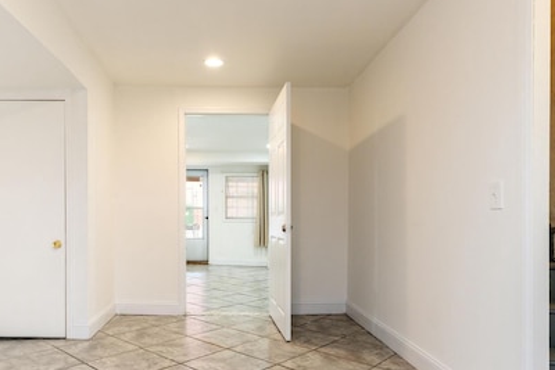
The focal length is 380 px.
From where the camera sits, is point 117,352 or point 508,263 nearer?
point 508,263

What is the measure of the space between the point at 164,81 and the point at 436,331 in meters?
3.34

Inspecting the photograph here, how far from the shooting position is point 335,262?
4.14 meters

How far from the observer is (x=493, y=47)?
203 centimetres

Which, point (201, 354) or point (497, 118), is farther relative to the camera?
point (201, 354)

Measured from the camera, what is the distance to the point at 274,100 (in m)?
4.28

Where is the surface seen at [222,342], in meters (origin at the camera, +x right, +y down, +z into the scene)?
(-0.47, 1.33, 2.99)

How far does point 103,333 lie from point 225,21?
9.19 ft

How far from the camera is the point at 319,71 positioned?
384cm

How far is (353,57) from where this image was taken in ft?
11.7

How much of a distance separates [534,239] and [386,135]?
5.59 ft

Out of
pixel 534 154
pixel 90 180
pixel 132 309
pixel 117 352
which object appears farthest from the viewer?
pixel 132 309

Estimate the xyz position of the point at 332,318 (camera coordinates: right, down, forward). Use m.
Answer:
(0.56, 1.41, 3.90)

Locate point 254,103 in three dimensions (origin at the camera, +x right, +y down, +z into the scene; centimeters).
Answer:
(-28, -88, 423)

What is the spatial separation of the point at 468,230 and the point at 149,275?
306cm

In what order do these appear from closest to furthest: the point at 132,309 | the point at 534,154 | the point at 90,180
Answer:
the point at 534,154 < the point at 90,180 < the point at 132,309

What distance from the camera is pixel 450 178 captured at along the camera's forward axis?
234 centimetres

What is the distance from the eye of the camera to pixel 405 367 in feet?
8.46

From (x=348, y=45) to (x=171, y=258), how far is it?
2656 millimetres

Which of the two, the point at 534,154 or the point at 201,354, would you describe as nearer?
the point at 534,154

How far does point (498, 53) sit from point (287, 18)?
143 cm

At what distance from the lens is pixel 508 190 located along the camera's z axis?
72.7 inches

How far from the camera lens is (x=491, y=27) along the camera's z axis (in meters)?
2.05
